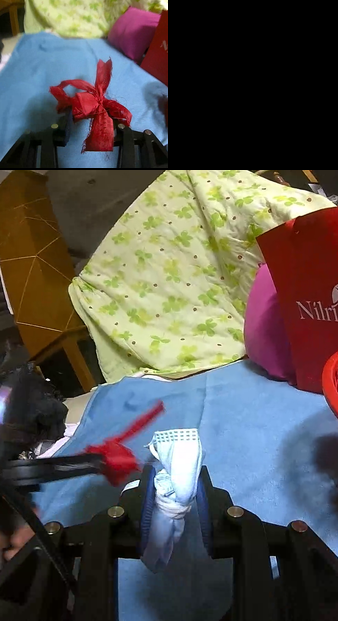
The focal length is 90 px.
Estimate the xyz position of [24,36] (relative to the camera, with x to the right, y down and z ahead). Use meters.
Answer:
(-0.433, -0.343, 0.497)

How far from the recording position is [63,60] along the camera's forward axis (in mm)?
397

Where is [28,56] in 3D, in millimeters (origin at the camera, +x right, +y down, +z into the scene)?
(-312, -154, 429)

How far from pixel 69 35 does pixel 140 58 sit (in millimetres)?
572

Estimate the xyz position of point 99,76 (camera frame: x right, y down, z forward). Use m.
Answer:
(0.026, -0.012, 0.152)

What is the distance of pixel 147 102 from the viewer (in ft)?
0.837

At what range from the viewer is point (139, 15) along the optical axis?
35.5 centimetres

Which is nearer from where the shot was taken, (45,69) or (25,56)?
(45,69)

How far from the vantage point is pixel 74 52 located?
1.474 feet

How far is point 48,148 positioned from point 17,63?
1.631 feet

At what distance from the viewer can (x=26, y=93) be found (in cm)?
26.2

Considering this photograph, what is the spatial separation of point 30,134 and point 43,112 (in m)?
0.171

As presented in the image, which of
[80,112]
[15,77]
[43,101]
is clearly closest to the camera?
[80,112]

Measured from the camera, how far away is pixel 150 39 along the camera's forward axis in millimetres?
313

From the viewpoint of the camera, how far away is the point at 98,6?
0.663 metres

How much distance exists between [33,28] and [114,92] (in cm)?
101.4

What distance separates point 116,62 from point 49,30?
1.784 feet

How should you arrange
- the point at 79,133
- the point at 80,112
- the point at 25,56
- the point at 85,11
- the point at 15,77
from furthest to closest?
the point at 85,11 > the point at 25,56 > the point at 15,77 > the point at 79,133 > the point at 80,112

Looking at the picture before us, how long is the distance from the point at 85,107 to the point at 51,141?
2.25 inches

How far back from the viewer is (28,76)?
31.8 cm

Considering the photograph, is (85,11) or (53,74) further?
(85,11)

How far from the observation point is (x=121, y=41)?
45.4 centimetres

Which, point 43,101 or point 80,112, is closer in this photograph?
point 80,112
